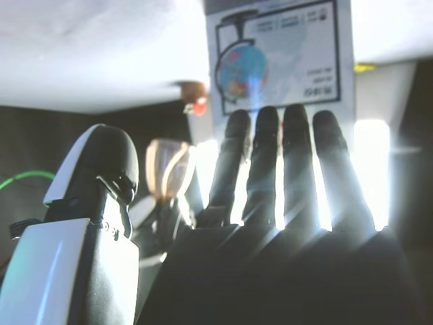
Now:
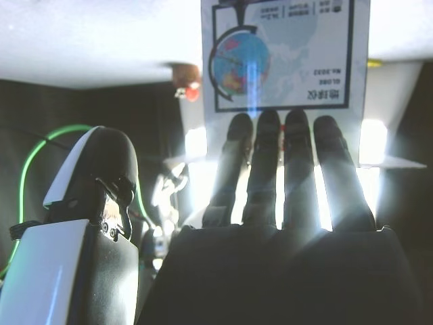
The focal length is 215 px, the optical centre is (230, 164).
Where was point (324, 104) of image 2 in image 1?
[319, 100]
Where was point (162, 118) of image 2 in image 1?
[172, 134]
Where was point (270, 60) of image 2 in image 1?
[268, 66]
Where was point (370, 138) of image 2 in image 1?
[374, 138]
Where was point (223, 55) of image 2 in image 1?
[227, 66]
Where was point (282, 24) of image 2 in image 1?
[276, 35]
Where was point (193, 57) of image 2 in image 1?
[199, 74]
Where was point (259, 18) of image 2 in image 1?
[256, 32]
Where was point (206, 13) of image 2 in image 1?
[210, 32]
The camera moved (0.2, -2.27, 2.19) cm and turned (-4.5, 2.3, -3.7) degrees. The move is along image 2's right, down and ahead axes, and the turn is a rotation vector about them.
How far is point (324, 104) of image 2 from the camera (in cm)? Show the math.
Same point in image 1: (319, 100)
Lens distortion: small
Without the rotation = (319, 100) rotated by (4.5, -2.3, 3.7) degrees = (316, 88)
Shift in y = 88 - 104 = -16 px
Pixels from centre = 88 - 164 = -76 px
Depth = (focal length * move down - pixels from centre * move ahead) / shift = (215 * (-2.27) - (-76) * 2.19) / (-16) = (-488.05 - (-166.44)) / (-16) = -321.61 / (-16) = 20.1 cm
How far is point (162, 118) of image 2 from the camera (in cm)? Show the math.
Same point in image 1: (172, 134)
Lens distortion: small
Without the rotation = (172, 134) rotated by (4.5, -2.3, 3.7) degrees = (164, 112)
Shift in y = 112 - 118 = -6 px, too small to triangulate
Estimated depth: about 72.5 cm
